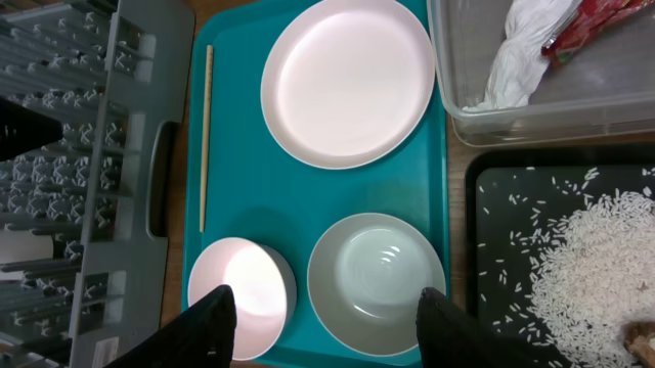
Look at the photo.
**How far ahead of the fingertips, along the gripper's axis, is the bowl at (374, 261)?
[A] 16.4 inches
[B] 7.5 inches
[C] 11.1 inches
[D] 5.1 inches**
B

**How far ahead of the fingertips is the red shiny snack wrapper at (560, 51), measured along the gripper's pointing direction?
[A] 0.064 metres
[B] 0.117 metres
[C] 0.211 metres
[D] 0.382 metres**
C

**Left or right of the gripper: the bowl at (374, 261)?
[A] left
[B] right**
B

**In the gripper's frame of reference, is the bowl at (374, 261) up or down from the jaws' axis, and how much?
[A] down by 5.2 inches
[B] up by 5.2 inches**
A

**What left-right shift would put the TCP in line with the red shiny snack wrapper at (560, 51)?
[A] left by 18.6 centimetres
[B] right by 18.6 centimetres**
B

